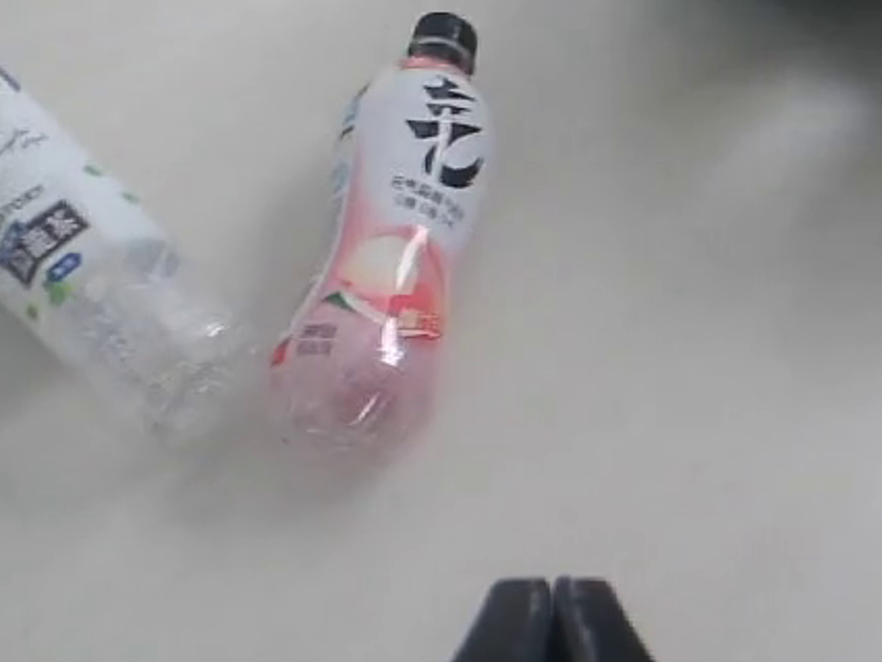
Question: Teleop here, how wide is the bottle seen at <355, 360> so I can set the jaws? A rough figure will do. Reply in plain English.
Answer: Around 5cm across.

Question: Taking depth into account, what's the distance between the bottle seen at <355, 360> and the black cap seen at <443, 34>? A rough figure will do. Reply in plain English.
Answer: My estimate is 17cm.

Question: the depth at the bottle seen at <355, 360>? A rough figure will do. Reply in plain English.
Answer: The camera is 38cm from the bottle seen at <355, 360>.

